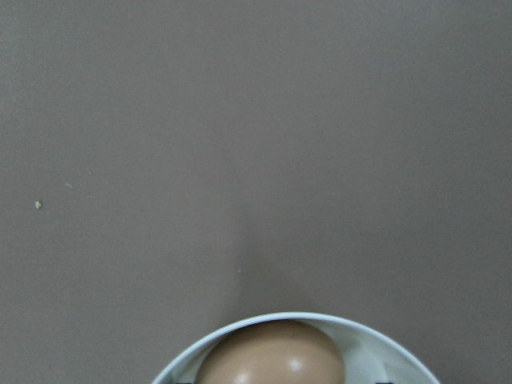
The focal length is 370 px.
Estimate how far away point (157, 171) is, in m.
0.180
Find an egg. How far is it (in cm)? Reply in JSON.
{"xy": [282, 351], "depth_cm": 13.8}
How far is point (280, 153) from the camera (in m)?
0.181
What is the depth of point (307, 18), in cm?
18.7
